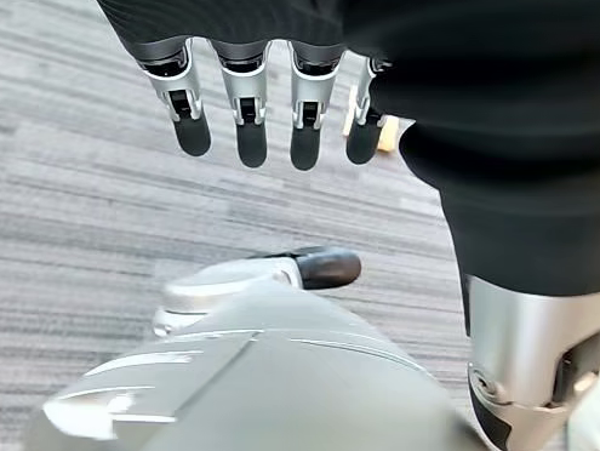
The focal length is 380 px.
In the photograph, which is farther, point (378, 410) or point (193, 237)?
point (193, 237)

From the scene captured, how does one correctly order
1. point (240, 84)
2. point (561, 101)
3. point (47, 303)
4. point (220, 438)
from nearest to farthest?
1. point (561, 101)
2. point (220, 438)
3. point (240, 84)
4. point (47, 303)

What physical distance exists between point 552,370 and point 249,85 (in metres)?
0.14

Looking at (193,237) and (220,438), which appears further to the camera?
(193,237)

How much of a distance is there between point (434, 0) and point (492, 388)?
0.07 meters

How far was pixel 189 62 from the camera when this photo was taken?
0.14 m

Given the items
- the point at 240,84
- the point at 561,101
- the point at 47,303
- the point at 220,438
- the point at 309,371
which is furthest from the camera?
the point at 47,303

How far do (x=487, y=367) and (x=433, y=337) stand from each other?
0.73m

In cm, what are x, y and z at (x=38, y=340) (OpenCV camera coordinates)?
(-35.3, 15.5, 49.2)

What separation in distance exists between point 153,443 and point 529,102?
11.6 centimetres

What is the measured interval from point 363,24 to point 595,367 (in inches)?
2.59

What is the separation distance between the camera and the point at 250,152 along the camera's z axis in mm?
199

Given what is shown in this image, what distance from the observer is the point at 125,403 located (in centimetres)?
12.8

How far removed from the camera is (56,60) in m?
0.56

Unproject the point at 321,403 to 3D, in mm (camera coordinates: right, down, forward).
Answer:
(7, 54, 114)

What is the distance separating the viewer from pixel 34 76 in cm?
54.2

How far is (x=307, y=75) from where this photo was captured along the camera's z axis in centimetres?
14.7

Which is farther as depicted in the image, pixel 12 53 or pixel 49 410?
pixel 12 53

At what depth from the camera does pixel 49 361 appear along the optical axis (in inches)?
19.43

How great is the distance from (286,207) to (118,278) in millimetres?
292

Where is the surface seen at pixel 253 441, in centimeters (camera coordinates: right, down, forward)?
(-1.3, 5.9, 10.1)

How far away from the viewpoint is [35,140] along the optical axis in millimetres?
527

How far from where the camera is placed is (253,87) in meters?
0.16
